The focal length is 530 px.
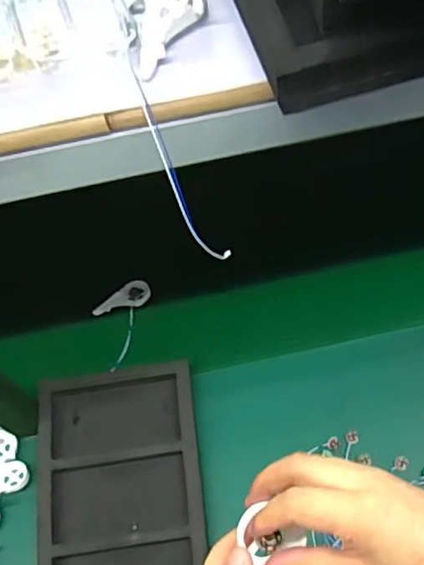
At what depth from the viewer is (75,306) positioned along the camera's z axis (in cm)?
85.7

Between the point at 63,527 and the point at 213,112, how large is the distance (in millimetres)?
540

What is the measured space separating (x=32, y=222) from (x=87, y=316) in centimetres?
15.2

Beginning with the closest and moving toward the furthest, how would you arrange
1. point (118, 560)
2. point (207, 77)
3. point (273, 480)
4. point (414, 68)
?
point (273, 480)
point (414, 68)
point (207, 77)
point (118, 560)

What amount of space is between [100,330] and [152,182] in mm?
246

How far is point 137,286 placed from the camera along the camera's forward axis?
0.885 meters

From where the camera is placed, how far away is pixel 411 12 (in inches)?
14.24

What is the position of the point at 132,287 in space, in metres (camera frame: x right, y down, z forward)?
(-0.125, 0.016, 0.885)

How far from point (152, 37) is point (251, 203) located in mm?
554

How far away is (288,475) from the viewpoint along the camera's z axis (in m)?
0.299

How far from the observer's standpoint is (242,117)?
463mm

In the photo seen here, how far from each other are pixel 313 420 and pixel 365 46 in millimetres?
581

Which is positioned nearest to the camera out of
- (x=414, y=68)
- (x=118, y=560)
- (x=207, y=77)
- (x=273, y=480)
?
(x=273, y=480)

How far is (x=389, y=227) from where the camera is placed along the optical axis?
1052mm

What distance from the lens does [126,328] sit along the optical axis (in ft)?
2.817

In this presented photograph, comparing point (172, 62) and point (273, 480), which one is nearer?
point (273, 480)

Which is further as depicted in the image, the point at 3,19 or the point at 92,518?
the point at 92,518

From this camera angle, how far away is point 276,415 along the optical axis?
0.836m

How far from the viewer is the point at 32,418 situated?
753 millimetres

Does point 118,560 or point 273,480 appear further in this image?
point 118,560

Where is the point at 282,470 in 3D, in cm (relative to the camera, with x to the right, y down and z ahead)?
(4.3, 11.5, 30.4)

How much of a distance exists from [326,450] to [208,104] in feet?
1.537

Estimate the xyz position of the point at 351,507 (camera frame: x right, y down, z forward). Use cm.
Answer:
(7.4, 11.9, 25.7)
